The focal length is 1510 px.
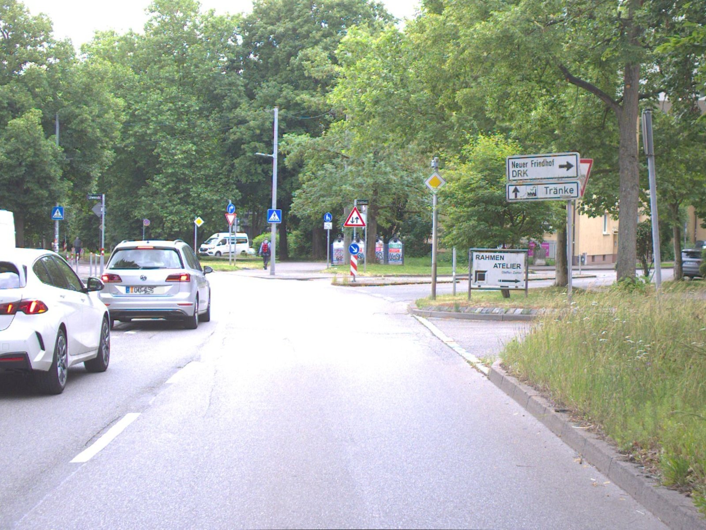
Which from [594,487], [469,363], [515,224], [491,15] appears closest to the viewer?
[594,487]

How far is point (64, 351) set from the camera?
48.6 ft

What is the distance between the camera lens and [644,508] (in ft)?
29.0

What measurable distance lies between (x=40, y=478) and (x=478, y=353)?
11.6 m

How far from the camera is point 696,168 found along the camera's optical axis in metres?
51.7

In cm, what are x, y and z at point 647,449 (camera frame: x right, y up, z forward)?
(195, -121, 1002)

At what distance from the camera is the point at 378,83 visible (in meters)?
49.7

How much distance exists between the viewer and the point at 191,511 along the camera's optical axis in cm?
908

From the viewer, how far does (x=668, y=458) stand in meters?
9.62

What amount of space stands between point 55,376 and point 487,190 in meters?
22.4

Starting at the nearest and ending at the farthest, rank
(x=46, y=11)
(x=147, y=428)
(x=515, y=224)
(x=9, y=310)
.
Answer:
(x=147, y=428) → (x=9, y=310) → (x=515, y=224) → (x=46, y=11)

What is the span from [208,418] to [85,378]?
14.0ft

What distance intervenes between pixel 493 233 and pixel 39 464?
82.9ft

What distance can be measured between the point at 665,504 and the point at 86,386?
368 inches

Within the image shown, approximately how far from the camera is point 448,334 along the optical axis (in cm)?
2607

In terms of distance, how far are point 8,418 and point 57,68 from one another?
5803cm

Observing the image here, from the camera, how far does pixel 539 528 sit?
836cm

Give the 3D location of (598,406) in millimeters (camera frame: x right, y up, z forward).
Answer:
(1925, -1106, 11879)

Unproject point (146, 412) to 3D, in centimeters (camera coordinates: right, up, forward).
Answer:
(-191, -136, 1399)

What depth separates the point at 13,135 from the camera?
69888 mm

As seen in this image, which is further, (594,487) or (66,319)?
(66,319)

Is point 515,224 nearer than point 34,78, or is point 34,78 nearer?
point 515,224
